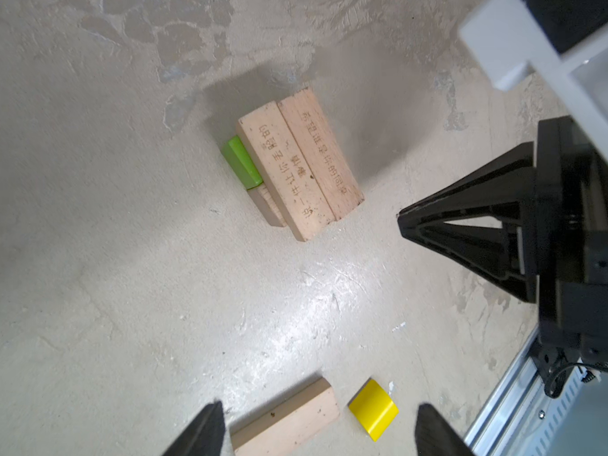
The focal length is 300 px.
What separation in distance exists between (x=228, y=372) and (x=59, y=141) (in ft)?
0.537

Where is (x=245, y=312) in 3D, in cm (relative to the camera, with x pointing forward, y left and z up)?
(21.2, 4.0, -5.4)

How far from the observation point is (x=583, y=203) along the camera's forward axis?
4.45 inches

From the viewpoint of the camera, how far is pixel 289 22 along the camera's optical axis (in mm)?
217

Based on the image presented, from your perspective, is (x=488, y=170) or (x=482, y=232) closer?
(x=488, y=170)

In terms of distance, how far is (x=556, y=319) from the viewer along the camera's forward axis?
0.396 ft

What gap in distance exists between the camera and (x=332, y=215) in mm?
186

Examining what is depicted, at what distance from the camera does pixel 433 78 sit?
27.1 cm

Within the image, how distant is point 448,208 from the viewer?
16.0 cm

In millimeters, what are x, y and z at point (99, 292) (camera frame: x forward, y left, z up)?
(180, 117, -35)

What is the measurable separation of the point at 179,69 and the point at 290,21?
0.088 metres

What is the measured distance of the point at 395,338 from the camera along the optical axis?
0.861 feet

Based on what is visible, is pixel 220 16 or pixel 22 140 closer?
pixel 22 140

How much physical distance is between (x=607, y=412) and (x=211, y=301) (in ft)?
1.849

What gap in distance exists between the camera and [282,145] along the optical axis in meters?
0.173

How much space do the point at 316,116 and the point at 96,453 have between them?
0.736 feet

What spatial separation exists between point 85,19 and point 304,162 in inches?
5.62

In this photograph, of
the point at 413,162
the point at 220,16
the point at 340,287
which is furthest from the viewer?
the point at 413,162

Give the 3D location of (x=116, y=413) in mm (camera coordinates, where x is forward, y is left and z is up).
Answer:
(186, 109, -102)

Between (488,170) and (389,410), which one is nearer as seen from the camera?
(488,170)

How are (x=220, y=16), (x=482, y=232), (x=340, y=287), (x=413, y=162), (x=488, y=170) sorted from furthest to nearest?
(x=413, y=162) > (x=340, y=287) > (x=220, y=16) > (x=482, y=232) > (x=488, y=170)

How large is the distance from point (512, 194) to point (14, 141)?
0.248m

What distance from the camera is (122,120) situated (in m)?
0.181
